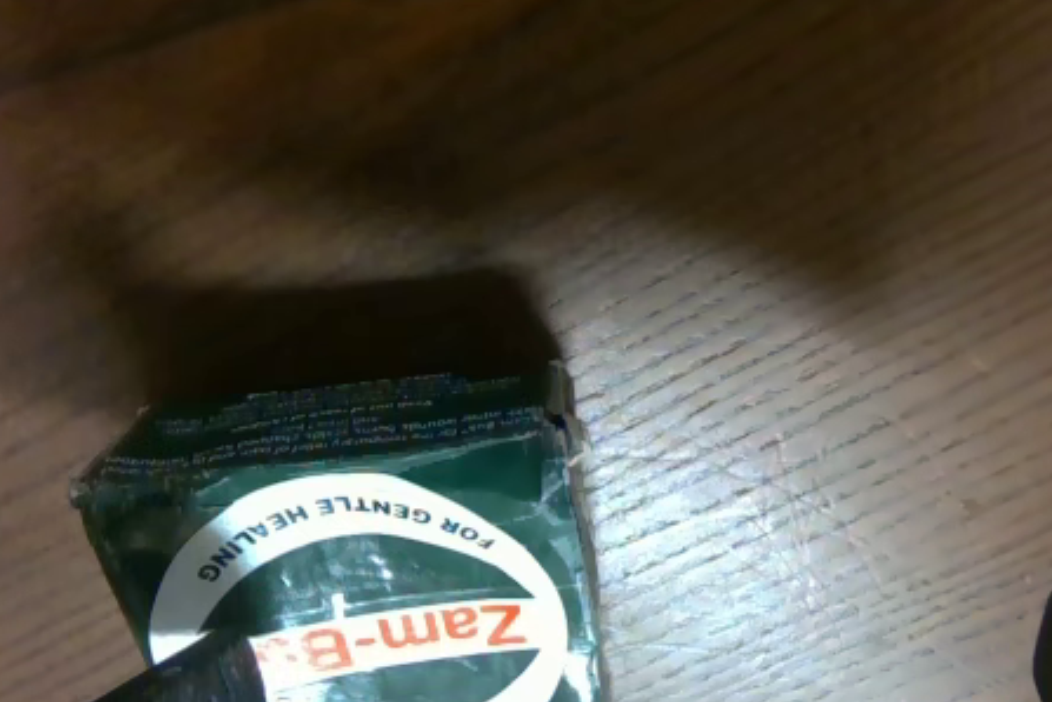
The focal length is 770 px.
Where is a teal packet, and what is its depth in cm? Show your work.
Position in the image: (342, 519)
Edges: (127, 617), (592, 565)
Size in the image = sqrt((592 - 127)**2 + (617 - 565)**2) = 468 px
Actual size ~ 6.1 cm
Depth = focal length * actual size / size in the image = 770 * 6.1 / 468 = 10.0 cm
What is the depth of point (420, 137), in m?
0.104
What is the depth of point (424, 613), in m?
0.106
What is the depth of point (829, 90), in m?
0.108
